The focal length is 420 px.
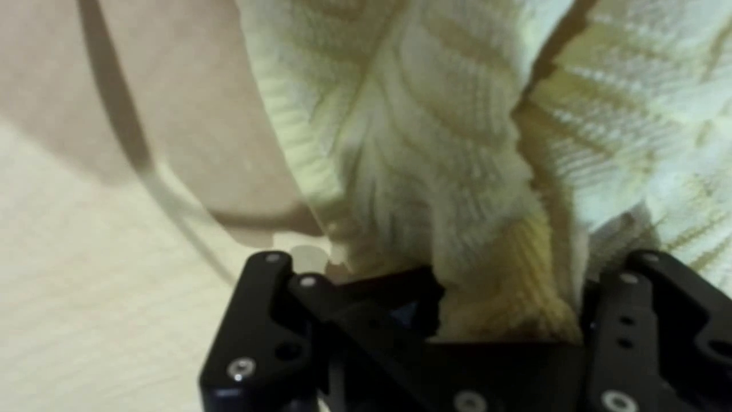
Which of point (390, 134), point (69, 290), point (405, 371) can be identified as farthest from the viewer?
point (69, 290)

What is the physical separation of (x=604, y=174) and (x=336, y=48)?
81 mm

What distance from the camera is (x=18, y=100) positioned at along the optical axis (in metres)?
0.141

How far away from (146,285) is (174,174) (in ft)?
0.191

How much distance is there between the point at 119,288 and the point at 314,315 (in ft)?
0.407

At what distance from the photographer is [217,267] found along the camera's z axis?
171 mm

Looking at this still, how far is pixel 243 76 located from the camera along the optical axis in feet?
0.434

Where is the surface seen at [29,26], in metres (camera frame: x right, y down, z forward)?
(-0.104, -0.056, 0.129)

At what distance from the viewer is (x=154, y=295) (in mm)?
181

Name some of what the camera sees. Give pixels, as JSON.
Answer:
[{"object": "towel", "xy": [434, 149]}]

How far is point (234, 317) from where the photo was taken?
0.323 feet

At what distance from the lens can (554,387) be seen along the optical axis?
3.23 inches

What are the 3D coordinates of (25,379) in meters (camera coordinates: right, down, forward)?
(-0.176, 0.088, 0.216)

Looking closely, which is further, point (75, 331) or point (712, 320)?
point (75, 331)

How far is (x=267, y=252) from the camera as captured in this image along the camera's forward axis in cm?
13.0

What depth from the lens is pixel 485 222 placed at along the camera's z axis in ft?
0.373

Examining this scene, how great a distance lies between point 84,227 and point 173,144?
57 millimetres

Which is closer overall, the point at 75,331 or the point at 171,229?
the point at 171,229
